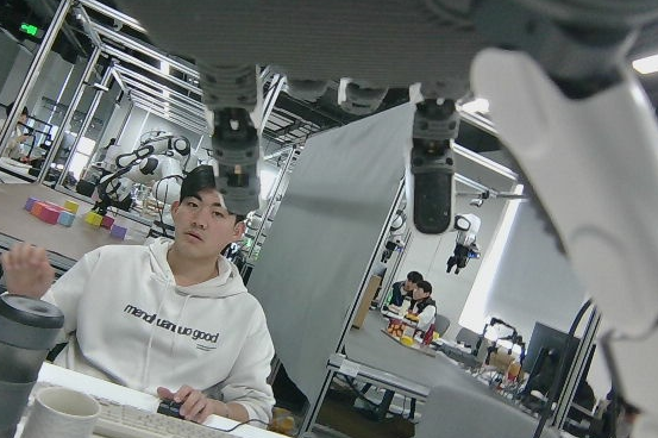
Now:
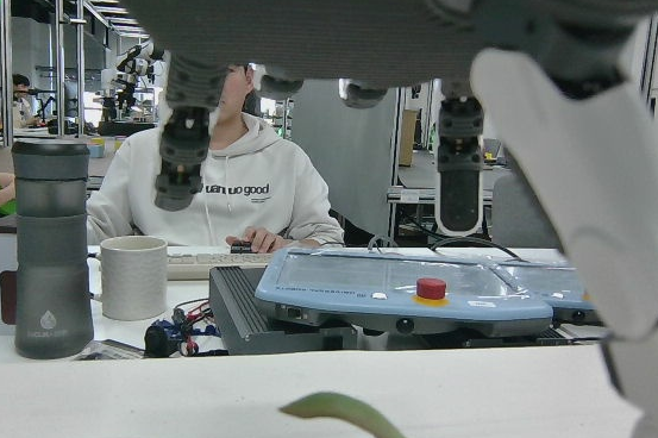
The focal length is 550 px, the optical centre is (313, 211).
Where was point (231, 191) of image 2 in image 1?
[180, 330]
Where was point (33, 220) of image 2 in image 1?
out of view
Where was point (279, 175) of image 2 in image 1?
[231, 328]
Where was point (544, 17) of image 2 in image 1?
on the gripper
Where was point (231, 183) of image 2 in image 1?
[183, 323]
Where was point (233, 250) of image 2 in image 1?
[161, 408]
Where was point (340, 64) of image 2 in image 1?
on the gripper
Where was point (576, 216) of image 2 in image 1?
on the gripper
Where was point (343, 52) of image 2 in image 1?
on the gripper
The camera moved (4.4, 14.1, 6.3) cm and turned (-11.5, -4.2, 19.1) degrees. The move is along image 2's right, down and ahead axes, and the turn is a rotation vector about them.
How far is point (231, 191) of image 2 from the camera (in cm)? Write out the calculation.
Same point in image 1: (180, 330)
Lens distortion: small
Corrected for the turn = (180, 330) rotated by (11.5, 4.2, -19.1) degrees = (251, 248)
Shift in y = 248 - 191 = 57 px
Pixels from centre = 248 - 211 = 37 px
Depth = (focal length · move down - pixels from centre · move ahead) / shift = (550 · 14.1 - 37 · 6.3) / 57 = (7755 - 233.1) / 57 = 7521.9 / 57 = 132.0 cm
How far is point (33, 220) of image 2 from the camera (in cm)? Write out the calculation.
Same point in image 1: out of view, so can't triangulate
Depth ≈ 55.9 cm
